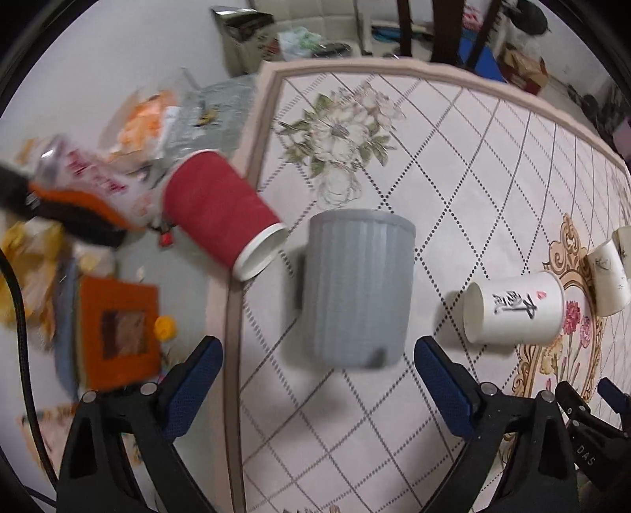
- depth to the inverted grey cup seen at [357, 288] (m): 0.15
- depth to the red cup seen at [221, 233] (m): 0.18
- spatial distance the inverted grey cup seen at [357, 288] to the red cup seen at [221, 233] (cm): 11
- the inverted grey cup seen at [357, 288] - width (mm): 79
